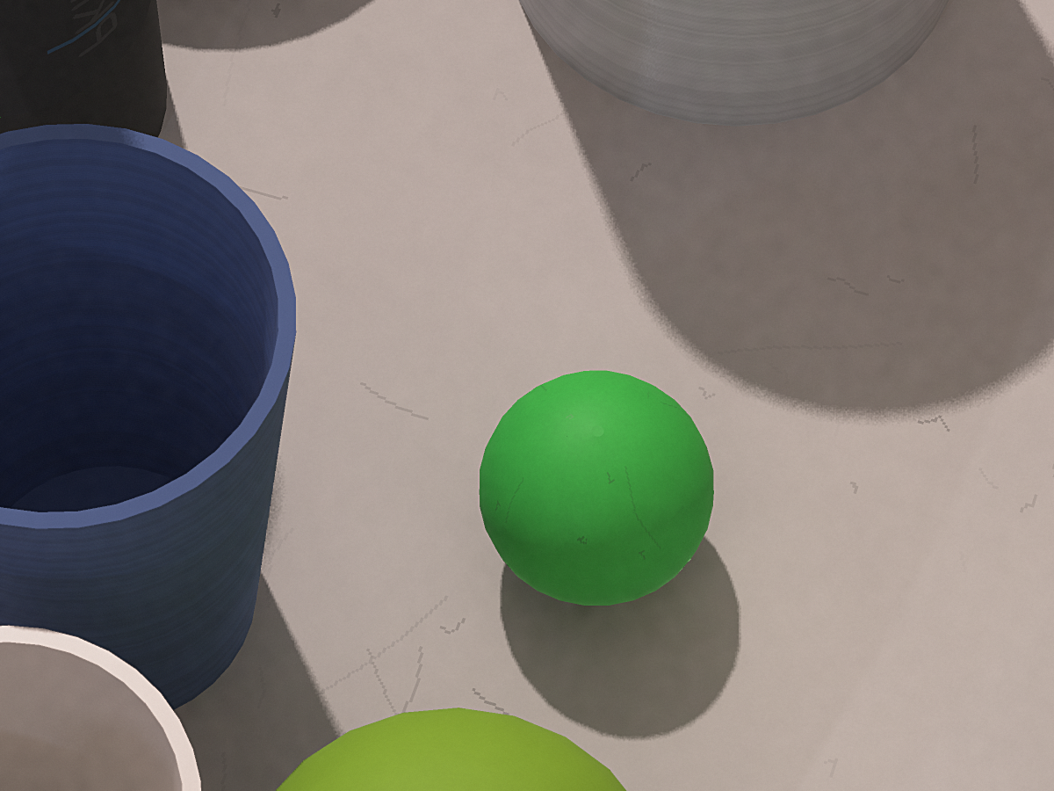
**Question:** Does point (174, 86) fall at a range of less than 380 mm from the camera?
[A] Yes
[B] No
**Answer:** [B] No

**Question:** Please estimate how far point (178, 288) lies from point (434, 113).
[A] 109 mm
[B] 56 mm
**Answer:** [A] 109 mm

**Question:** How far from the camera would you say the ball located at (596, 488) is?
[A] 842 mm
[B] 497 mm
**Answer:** [A] 842 mm

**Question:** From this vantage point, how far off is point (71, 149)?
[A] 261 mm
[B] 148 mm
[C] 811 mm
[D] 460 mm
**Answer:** [C] 811 mm

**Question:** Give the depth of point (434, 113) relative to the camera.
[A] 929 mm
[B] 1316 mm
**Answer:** [A] 929 mm

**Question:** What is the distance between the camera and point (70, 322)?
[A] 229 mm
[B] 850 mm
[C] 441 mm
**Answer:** [B] 850 mm

